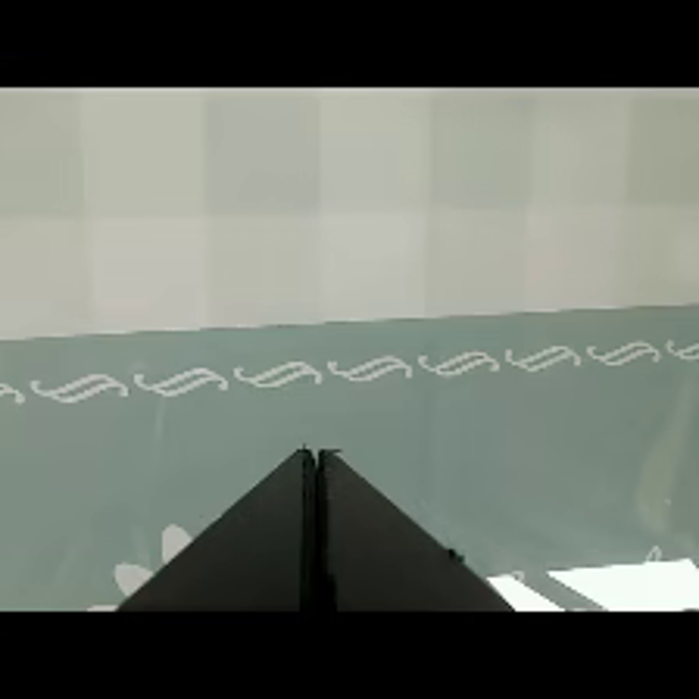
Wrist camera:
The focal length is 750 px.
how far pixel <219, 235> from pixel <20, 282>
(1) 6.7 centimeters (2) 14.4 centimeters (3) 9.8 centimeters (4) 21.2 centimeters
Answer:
(1)
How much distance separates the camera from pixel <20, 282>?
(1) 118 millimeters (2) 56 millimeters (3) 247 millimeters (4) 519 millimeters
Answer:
(3)
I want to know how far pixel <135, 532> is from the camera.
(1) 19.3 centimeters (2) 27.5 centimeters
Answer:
(2)
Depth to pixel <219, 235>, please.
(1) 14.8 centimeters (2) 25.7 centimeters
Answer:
(2)
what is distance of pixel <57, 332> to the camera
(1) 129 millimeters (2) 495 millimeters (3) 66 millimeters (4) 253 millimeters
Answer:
(4)
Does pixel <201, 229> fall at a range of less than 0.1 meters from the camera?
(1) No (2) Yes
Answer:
(1)
